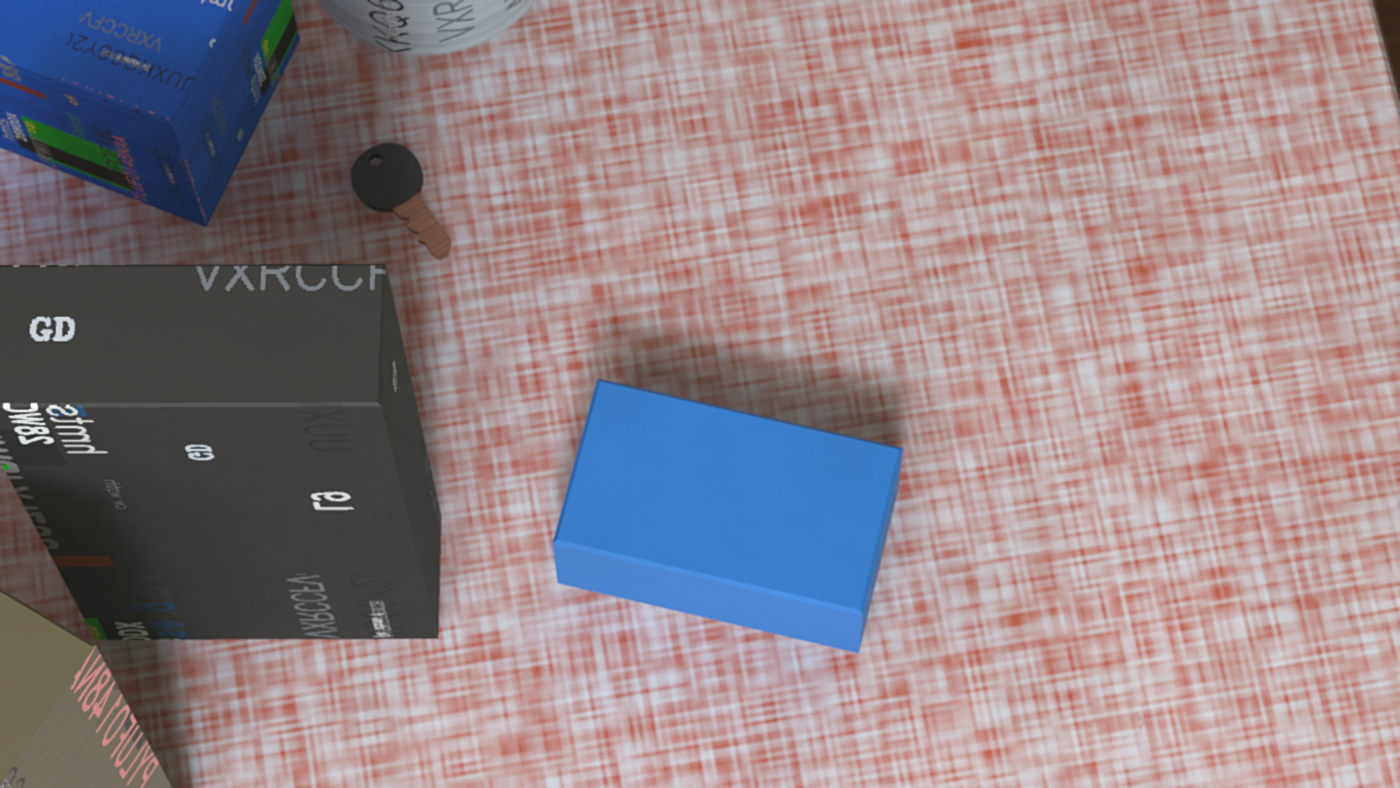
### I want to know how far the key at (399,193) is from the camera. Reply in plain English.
Seen from the camera, the key at (399,193) lies at a depth of 109.6 centimetres.

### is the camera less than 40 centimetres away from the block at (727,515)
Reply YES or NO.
NO

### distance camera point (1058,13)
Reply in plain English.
The range from the camera to point (1058,13) is 111.9 centimetres.

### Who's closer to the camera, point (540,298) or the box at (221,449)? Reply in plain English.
Of point (540,298) and the box at (221,449), the shallower in depth is the box at (221,449).

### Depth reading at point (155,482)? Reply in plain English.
The distance from the camera to point (155,482) is 92.9 centimetres.

